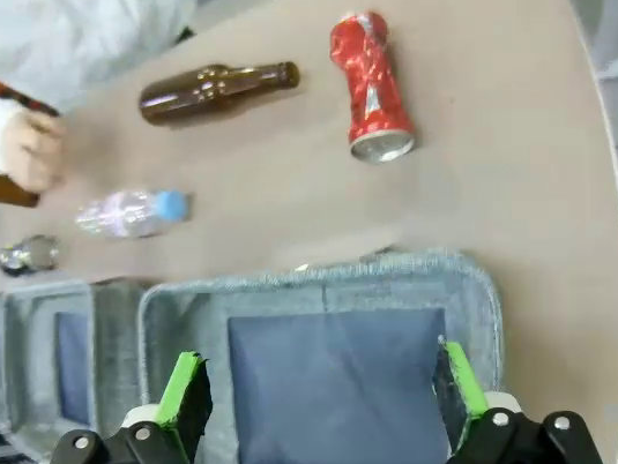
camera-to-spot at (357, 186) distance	14.2in.
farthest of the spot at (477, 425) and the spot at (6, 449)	The spot at (6, 449).
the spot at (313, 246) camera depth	14.7in.
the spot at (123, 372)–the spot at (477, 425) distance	14.9in.
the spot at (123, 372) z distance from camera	14.8in.
